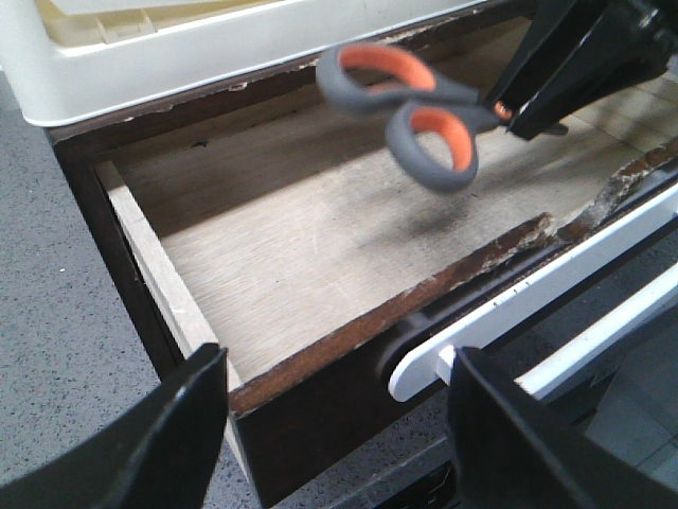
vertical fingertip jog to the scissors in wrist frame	Up: 44 millimetres.
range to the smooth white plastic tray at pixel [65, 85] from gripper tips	173 millimetres.
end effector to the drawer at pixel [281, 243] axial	177 millimetres.
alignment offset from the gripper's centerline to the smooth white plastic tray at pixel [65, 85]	Left: 109 millimetres / up: 53 millimetres.
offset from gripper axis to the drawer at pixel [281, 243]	Left: 30 millimetres / down: 37 millimetres.
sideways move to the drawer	Left: 30 millimetres.
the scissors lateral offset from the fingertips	Right: 43 millimetres.
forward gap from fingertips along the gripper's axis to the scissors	141 millimetres.
